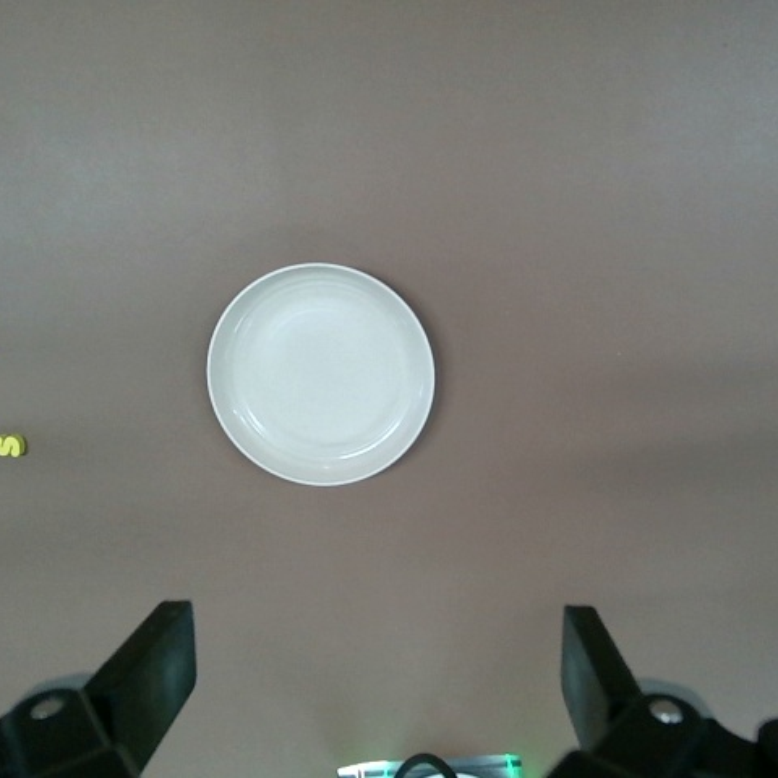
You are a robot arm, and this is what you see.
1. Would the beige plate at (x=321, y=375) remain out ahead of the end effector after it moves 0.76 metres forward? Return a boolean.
False
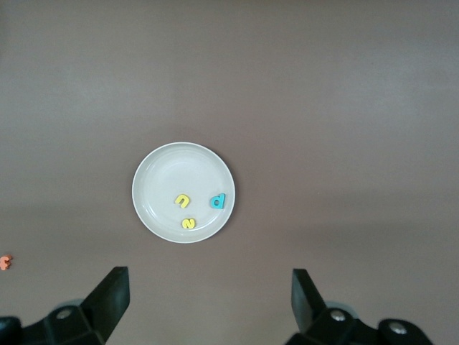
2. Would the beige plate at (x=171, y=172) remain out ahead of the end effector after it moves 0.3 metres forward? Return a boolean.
True
